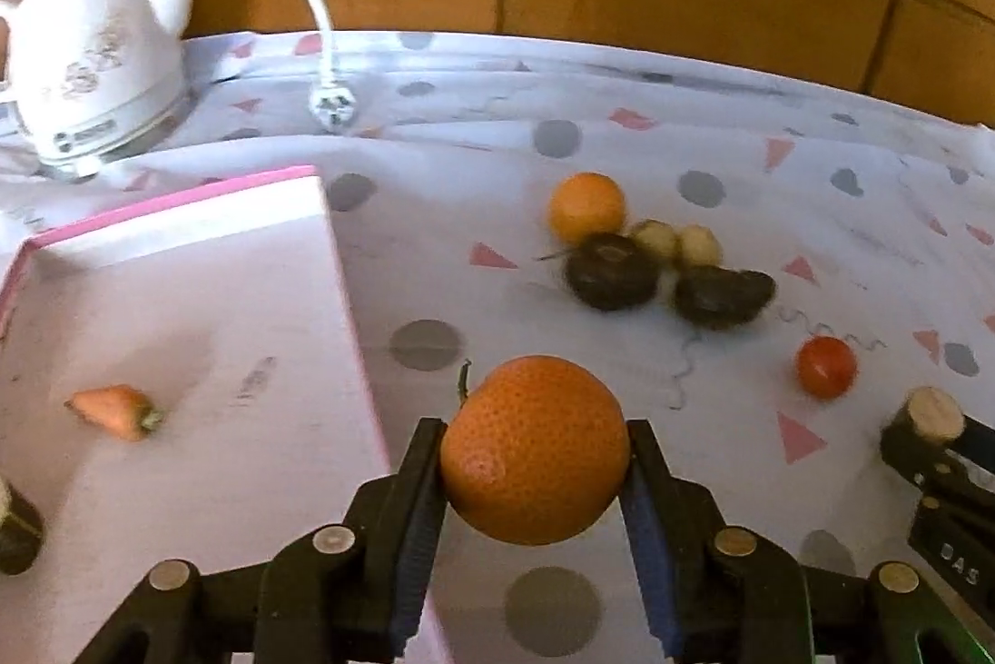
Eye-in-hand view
Does the orange measure less than 2 inches from side to side? (yes/no)
Answer: Yes.
Out of the orange and the desk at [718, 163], which is closer in?
Answer: The orange.
